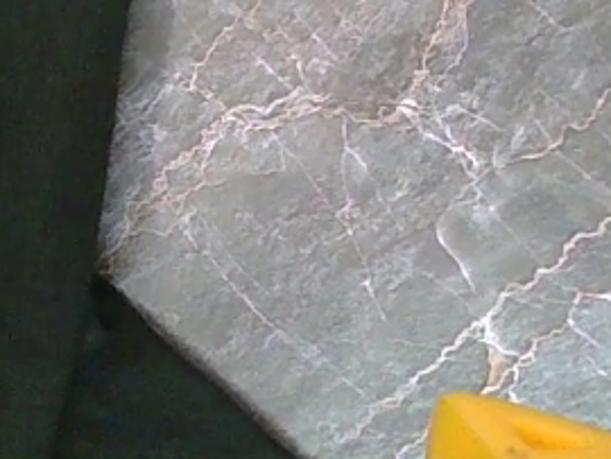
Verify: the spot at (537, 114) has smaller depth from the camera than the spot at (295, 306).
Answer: Yes.
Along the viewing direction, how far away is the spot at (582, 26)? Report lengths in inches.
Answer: 6.0
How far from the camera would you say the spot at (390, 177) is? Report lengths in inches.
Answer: 6.7
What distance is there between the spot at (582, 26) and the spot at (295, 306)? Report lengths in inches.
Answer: 3.0
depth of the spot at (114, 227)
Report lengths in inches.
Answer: 7.6
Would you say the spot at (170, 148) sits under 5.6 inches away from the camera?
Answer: No.
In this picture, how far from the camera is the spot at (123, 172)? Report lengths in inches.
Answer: 7.4
